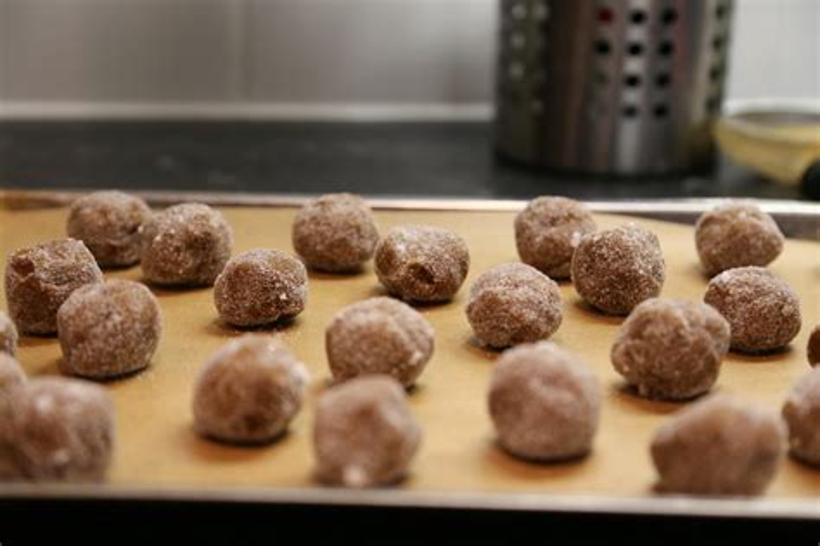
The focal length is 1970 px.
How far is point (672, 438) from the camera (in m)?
0.510
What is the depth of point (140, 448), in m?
0.544
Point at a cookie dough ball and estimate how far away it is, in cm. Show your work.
Position in the image: (718, 448)
Opposite edges: (653, 458), (784, 439)
Apparent span = sqrt((784 - 653)^2 + (458 - 439)^2) = 132 px
Physical span ≈ 3.4 cm
Distance = focal length * physical span / apparent span = 1970 * 3.4 / 132 = 50.7 cm
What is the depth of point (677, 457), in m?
0.507
